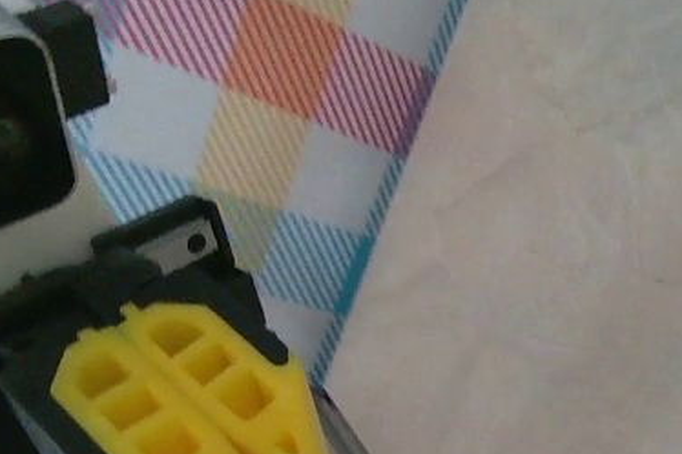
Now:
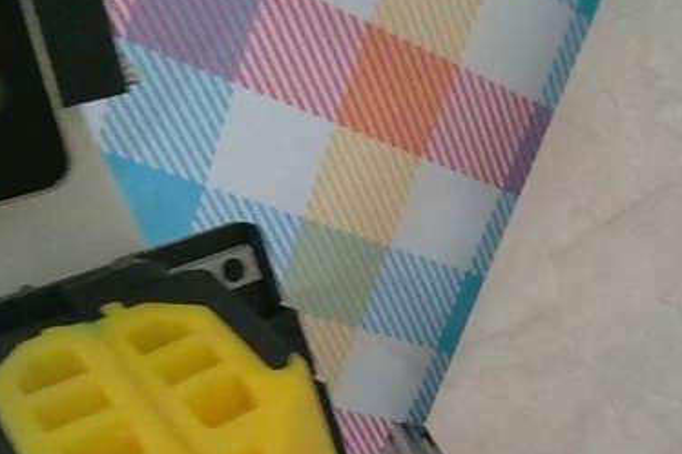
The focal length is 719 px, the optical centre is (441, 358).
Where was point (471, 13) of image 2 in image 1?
out of view
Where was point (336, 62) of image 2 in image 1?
[219, 23]
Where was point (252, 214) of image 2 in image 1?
[139, 177]
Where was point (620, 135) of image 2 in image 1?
[497, 97]
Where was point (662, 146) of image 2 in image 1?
[533, 107]
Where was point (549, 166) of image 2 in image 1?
[434, 129]
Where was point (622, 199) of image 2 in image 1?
[498, 158]
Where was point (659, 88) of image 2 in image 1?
[530, 52]
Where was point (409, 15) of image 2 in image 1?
out of view
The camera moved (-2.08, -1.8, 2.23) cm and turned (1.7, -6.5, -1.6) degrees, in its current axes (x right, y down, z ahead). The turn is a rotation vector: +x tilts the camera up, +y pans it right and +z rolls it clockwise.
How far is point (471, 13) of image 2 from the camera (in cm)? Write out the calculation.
Same point in image 1: out of view, so can't triangulate
Estimated depth ≈ 62.8 cm
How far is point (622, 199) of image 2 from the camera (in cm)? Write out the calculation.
Same point in image 1: (498, 158)
Lens distortion: small
Without the rotation = (498, 158) rotated by (-1.7, 6.5, 1.6) degrees = (586, 181)
Disparity in x = 586 − 622 = -36 px
Pixels from centre = 586 − 441 = 145 px
Depth = (focal length × move right − pixels from centre × move ahead) ÷ disparity = (719 × (-2.08) − 145 × 2.23) ÷ (-36) = (-1495.52 − 323.35) ÷ (-36) = -1818.87 ÷ (-36) = 50.5 cm
